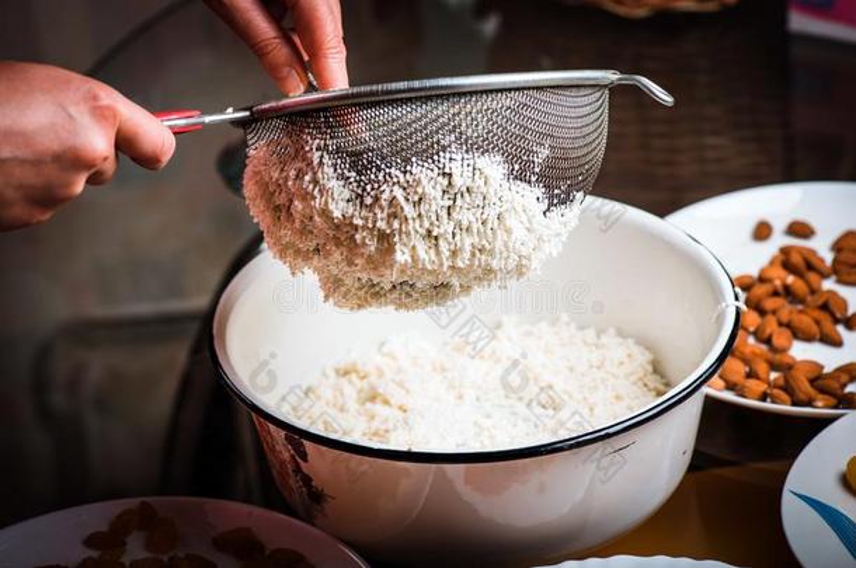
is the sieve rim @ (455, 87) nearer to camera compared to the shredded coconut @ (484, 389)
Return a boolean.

True

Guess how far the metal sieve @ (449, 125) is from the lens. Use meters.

0.740 meters or so.

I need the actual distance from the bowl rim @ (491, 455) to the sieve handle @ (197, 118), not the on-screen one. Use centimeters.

It comes to 22.5 centimeters.

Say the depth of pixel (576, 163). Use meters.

0.796 meters from the camera.

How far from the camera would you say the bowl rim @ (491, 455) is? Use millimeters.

Close to 687 millimeters.

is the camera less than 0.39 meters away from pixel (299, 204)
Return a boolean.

False

